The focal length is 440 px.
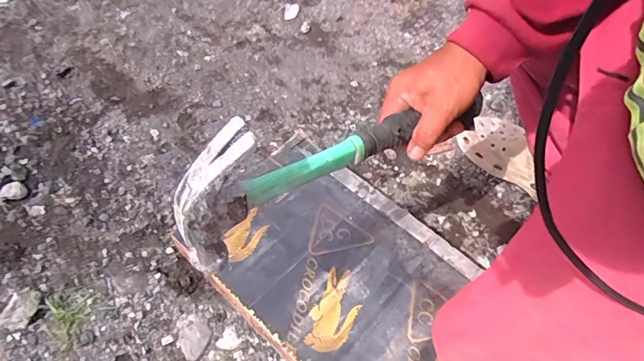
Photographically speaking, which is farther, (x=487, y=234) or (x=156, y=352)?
(x=487, y=234)

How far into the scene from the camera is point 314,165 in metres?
0.355

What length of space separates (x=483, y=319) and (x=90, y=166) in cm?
62.1

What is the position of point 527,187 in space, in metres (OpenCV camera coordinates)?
(0.331, 0.011, 0.703)

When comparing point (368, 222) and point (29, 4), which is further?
point (29, 4)

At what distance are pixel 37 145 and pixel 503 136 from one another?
77.0cm

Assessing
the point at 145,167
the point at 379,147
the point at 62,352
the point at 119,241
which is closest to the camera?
the point at 379,147

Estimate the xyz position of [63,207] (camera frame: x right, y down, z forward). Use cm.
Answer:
(-39.2, 4.2, 66.2)

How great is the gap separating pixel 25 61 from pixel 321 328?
73.9 centimetres

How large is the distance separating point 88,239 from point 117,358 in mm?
183

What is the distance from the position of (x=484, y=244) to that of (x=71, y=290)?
59.3 cm

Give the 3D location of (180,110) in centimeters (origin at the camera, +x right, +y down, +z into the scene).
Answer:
(-25.1, -12.4, 77.5)

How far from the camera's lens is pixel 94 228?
64.5cm

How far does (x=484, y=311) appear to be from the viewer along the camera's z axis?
415mm

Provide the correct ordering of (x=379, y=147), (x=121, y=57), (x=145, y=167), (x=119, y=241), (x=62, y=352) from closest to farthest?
(x=379, y=147) < (x=62, y=352) < (x=119, y=241) < (x=145, y=167) < (x=121, y=57)

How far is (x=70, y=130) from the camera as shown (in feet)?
2.420

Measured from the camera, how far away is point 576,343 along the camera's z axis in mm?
364

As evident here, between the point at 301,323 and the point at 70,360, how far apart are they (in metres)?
0.294

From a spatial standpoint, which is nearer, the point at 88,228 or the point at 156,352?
the point at 156,352

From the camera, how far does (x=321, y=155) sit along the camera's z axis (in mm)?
359

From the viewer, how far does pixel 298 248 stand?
0.586 metres

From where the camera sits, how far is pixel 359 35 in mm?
915

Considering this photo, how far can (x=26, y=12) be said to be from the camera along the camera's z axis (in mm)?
891
